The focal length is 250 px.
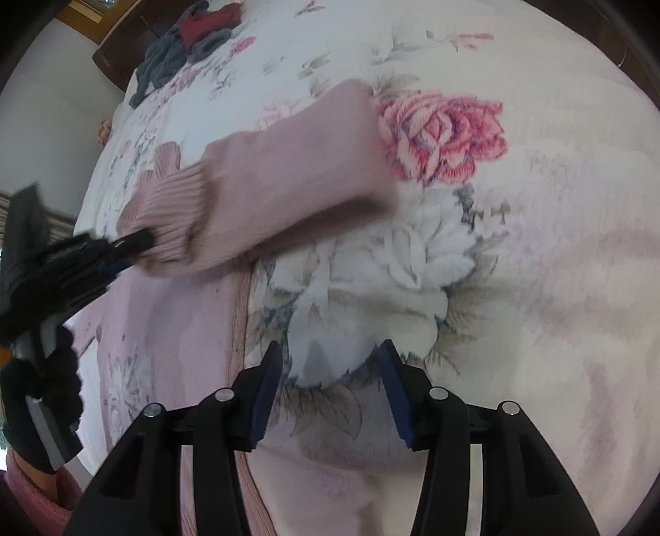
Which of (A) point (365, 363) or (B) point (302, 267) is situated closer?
(A) point (365, 363)

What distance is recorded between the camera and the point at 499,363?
107 millimetres

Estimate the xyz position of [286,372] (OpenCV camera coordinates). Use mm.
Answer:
(-29, 63, 162)

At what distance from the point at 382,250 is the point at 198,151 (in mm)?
331

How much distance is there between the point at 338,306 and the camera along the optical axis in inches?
6.05

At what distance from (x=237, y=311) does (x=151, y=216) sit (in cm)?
11.2

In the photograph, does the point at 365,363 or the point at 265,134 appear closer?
the point at 365,363

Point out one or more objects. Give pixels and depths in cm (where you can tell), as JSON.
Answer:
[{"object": "bedspread", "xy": [536, 256], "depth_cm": 10.5}, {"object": "black glove", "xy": [36, 393]}]

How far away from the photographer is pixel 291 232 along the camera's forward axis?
0.604ft

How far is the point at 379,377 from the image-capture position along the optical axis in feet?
0.435

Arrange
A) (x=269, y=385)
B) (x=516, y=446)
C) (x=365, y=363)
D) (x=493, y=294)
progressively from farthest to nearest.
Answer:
(x=365, y=363), (x=493, y=294), (x=269, y=385), (x=516, y=446)

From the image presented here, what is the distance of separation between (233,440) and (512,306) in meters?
0.141

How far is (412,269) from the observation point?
0.138m

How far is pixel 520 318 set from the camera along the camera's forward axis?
0.348ft

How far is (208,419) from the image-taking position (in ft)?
0.203

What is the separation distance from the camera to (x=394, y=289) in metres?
0.140

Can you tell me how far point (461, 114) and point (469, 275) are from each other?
122 millimetres

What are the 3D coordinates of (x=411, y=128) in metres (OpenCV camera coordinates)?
(0.061, -0.112, 0.154)
